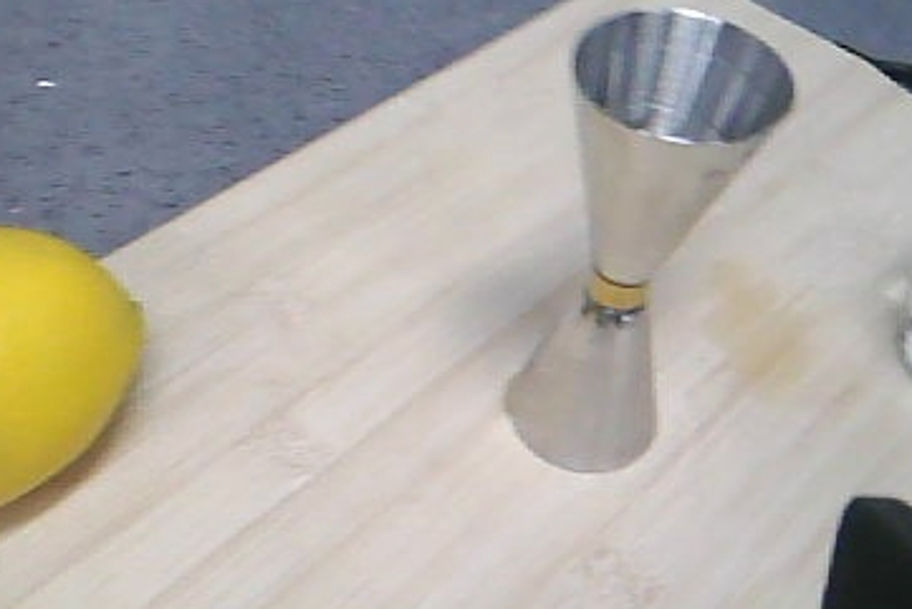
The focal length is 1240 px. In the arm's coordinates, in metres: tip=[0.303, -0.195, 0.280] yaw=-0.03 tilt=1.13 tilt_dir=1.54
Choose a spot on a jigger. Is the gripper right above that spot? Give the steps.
Jigger: at (678, 92)
Where the gripper would land: below the image
Offset right in the image ≈ 0.060 m
Offset up in the image ≈ 0.154 m
Image right, in the arm's axes = (cos(yaw), sin(yaw)) = (cos(-0.03), sin(-0.03)) = (1.000, -0.030)
Image up, in the arm's axes = (-sin(yaw), cos(yaw)) = (0.030, 1.000)
Move = offset right * image right + offset up * image up = 0.060 * (1.000, -0.030) + 0.154 * (0.030, 1.000) = (0.065, 0.152) m
New position = tip + move = (0.303, -0.195) + (0.065, 0.152) = (0.368, -0.043) m
Distance to move = sqrt(0.065^2 + 0.152^2) = 0.165 m
Lined up (within 0.02 m)? 0.165 >= 0.02, so no
